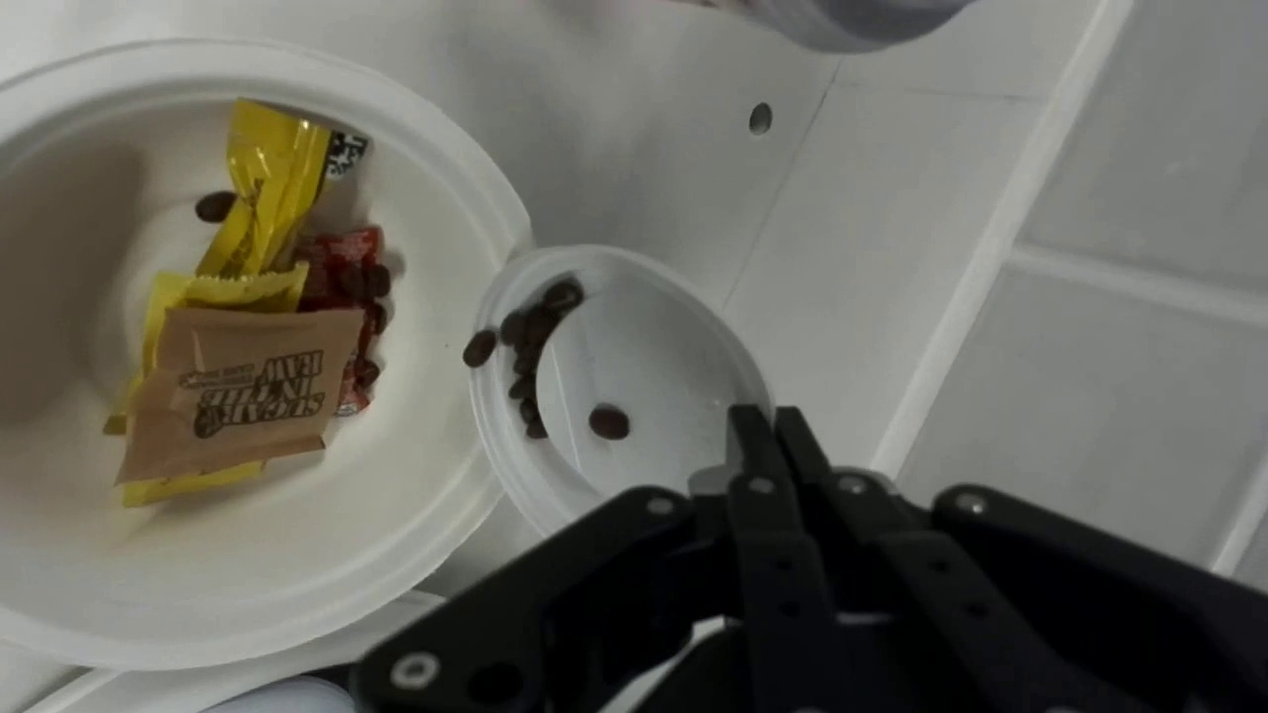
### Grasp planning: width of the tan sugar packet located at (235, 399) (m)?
~0.055 m

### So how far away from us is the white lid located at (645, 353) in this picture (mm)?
~189 mm

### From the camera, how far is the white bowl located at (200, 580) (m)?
~0.194 m

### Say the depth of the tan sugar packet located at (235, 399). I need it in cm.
~19.0 cm

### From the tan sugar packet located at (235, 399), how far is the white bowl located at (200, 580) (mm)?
~50 mm

